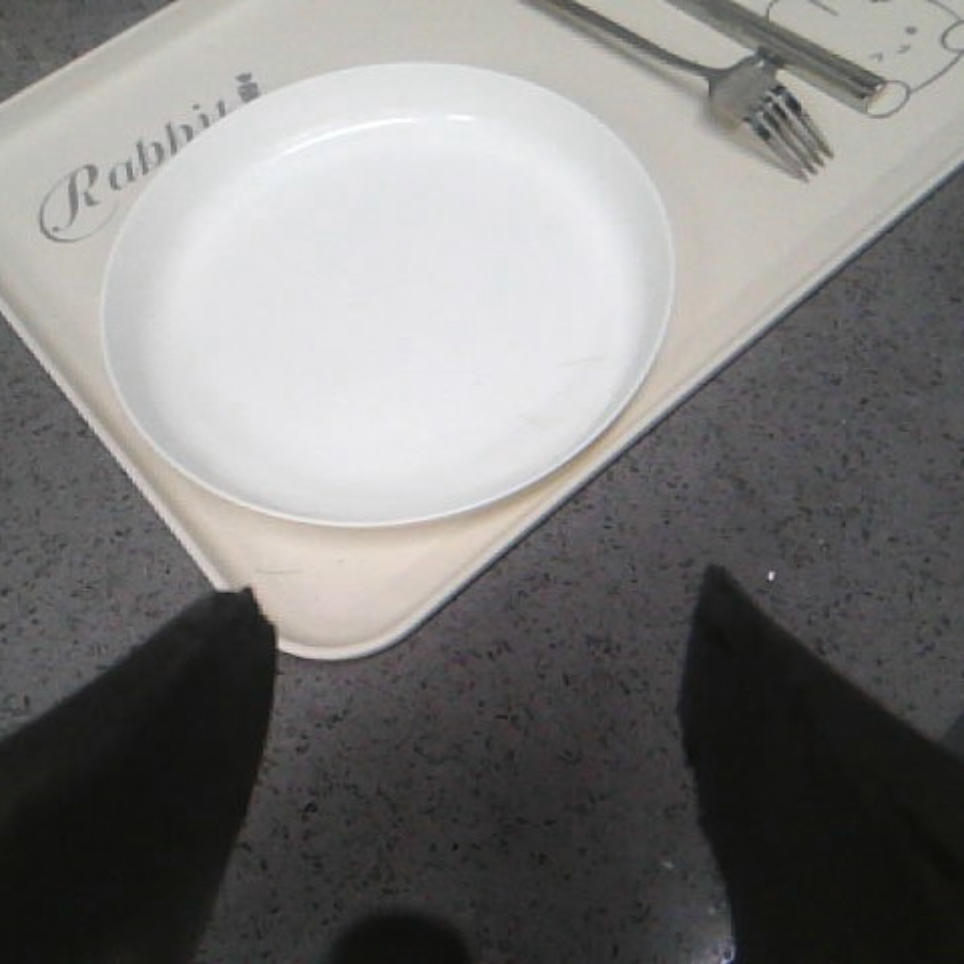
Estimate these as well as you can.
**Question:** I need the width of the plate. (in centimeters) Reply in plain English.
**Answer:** The plate measures 18.4cm across.

